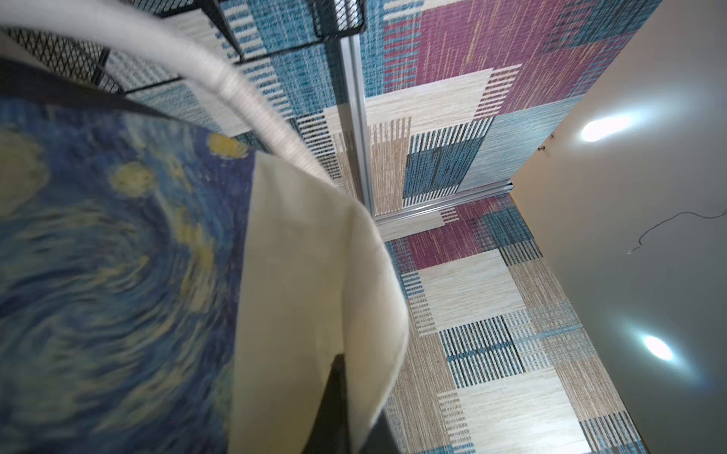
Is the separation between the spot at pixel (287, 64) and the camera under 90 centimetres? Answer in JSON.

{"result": true}

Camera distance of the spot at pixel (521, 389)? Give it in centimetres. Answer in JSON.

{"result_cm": 76.8}

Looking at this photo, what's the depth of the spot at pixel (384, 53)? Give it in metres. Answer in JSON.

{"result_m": 0.438}

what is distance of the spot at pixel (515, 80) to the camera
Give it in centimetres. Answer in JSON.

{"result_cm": 54.5}

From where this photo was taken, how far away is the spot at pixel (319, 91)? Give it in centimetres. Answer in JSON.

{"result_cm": 48.6}

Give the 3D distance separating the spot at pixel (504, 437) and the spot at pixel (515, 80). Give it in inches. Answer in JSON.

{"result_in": 35.5}

